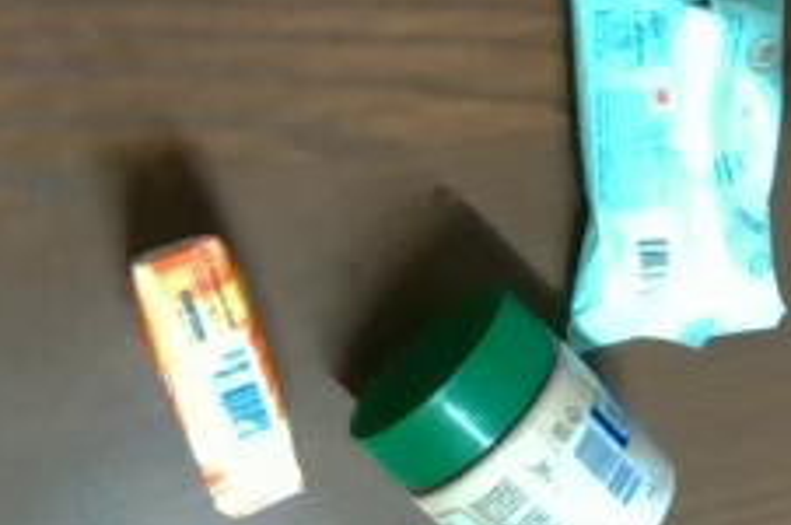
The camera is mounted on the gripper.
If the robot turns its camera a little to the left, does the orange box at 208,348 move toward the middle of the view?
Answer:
Yes.
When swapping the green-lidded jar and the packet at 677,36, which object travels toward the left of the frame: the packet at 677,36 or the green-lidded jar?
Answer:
The packet.
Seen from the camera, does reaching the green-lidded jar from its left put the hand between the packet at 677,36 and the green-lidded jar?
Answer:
No.
